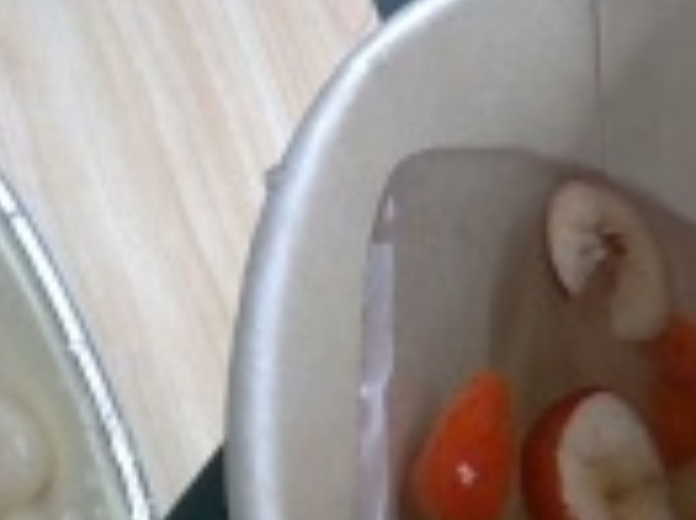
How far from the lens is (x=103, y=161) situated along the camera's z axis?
0.41 metres

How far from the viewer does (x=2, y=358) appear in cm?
23.0

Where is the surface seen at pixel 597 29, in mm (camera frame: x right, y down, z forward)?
(22, -20, 99)

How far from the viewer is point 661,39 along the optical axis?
0.335 ft

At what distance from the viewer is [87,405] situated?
222 millimetres

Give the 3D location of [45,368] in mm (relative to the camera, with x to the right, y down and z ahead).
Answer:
(-53, 20, 225)

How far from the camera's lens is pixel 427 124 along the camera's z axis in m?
0.09

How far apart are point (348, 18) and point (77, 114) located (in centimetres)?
14.3

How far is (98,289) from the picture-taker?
38.5 cm

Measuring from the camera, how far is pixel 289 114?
463mm

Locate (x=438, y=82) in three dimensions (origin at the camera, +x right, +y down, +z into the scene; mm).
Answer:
(7, -14, 92)

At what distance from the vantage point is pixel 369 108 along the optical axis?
8.6 centimetres

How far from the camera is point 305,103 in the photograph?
471mm
